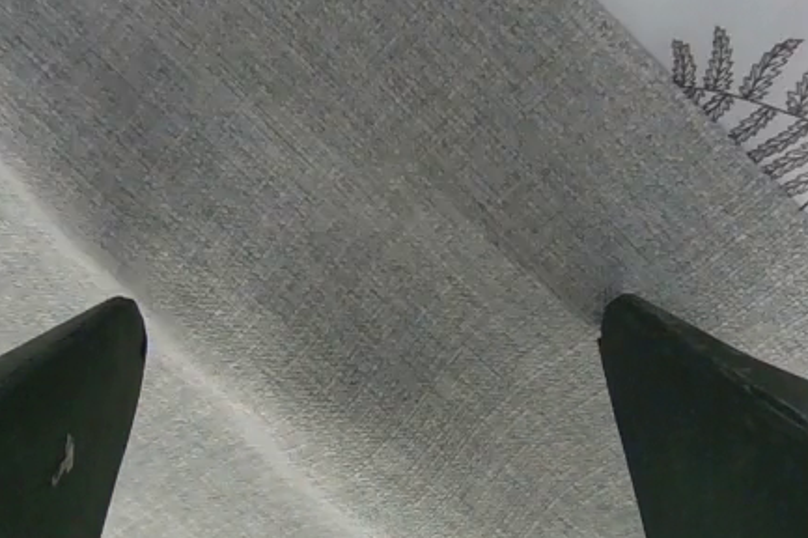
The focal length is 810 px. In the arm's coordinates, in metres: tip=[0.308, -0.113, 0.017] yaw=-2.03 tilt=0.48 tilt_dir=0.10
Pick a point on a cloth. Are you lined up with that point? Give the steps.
Cloth: pixel (58, 32)
Going straight down, the gripper lands at: (392, 276)
Offset right in the image ~ -0.066 m
Offset up in the image ~ 0.045 m
Image right, in the arm's axes = (cos(yaw), sin(yaw)) = (cos(-2.03), sin(-2.03)) = (-0.443, -0.896)
Image up, in the arm's axes = (-sin(yaw), cos(yaw)) = (0.896, -0.443)
Move = offset right * image right + offset up * image up = -0.066 * (-0.443, -0.896) + 0.045 * (0.896, -0.443) = (0.070, 0.039) m
Goal = tip + move = (0.308, -0.113) + (0.070, 0.039) = (0.378, -0.074) m
Length of the move = sqrt(0.070**2 + 0.039**2) = 0.080 m
Lined up (within 0.02 m)? 0.080 >= 0.02, so no
